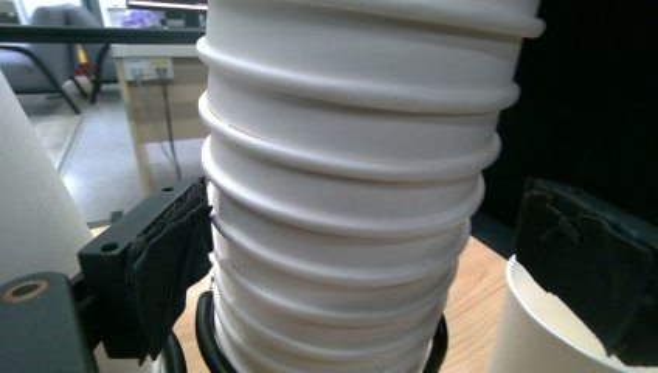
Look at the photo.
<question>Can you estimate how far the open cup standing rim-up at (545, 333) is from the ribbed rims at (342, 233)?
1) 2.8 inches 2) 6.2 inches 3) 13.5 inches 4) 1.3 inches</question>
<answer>2) 6.2 inches</answer>
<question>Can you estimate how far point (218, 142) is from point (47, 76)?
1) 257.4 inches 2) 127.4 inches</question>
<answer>2) 127.4 inches</answer>
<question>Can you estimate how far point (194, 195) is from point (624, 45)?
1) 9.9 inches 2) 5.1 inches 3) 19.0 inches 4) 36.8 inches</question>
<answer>4) 36.8 inches</answer>
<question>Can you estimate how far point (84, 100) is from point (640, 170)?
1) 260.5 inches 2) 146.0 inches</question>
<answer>2) 146.0 inches</answer>
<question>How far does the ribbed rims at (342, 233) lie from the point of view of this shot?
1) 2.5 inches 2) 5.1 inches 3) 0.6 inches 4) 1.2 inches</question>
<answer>1) 2.5 inches</answer>
